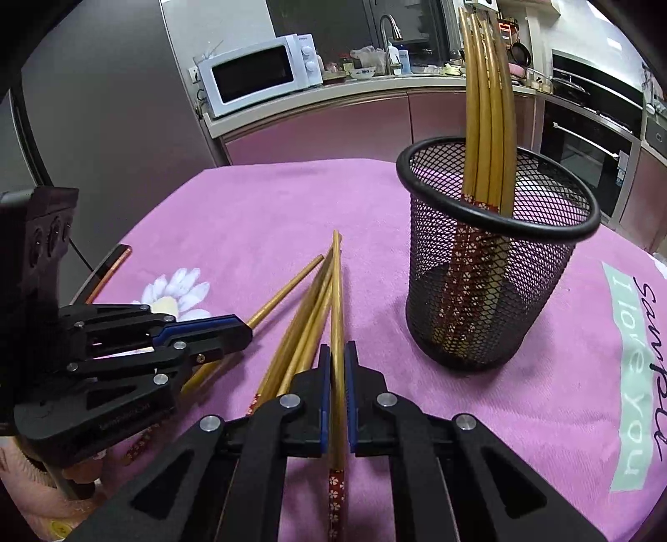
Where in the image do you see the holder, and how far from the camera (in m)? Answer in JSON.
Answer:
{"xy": [492, 284], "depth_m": 0.079}

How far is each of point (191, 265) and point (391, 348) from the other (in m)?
0.212

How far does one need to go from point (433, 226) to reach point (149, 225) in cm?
44.5

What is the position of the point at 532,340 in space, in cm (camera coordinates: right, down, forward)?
(11.8, 3.1, 11.8)

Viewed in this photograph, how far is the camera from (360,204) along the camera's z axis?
23.9 cm

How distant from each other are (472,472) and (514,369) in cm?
9.1

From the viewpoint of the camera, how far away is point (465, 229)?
72 millimetres

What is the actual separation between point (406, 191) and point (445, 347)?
18.1 centimetres

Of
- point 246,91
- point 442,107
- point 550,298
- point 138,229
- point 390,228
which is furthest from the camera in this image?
point 442,107

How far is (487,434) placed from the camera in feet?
0.188

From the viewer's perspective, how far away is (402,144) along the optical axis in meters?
0.903

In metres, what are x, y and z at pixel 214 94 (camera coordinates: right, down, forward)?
(-0.416, -0.674, 0.617)

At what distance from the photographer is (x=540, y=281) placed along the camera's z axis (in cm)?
7.1

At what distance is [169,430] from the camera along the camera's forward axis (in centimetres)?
12.1

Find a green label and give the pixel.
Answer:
(634, 375)

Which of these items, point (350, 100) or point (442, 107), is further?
point (442, 107)

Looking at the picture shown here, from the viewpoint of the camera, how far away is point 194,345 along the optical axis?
119 mm

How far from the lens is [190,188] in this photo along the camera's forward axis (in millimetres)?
401

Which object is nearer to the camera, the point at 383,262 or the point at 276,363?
the point at 276,363
